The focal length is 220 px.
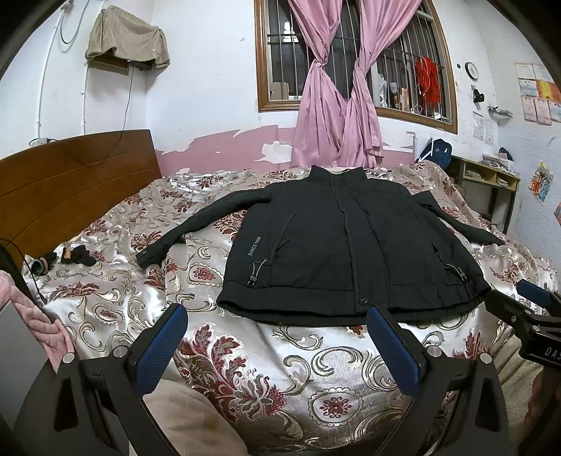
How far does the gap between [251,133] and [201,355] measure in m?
1.51

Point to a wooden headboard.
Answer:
[70,182]

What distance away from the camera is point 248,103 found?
1.31 m

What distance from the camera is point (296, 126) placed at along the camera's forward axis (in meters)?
1.38

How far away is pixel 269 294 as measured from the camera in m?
0.31

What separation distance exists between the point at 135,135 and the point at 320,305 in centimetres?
159.3

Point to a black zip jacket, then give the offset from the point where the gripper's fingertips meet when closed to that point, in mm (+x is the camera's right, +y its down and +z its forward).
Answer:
[347, 245], offset (122, -33, 230)

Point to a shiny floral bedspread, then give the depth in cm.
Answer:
[252, 354], 26.3 cm

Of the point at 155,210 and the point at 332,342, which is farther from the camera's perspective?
the point at 155,210

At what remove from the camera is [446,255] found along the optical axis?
322 mm

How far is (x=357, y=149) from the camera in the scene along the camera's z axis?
137.3 cm

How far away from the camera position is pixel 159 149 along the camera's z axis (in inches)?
56.91

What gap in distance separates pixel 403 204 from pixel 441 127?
5.156 ft

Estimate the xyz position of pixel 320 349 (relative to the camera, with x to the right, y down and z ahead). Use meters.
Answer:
(0.061, 0.145, 0.271)

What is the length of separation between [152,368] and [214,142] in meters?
1.66

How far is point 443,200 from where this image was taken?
0.94 m

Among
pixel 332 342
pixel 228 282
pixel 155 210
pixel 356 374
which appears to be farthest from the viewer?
pixel 155 210

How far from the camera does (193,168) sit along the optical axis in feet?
5.05

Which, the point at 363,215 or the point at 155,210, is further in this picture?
the point at 155,210

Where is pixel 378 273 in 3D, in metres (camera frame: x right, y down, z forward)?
(0.157, 0.045, 0.306)
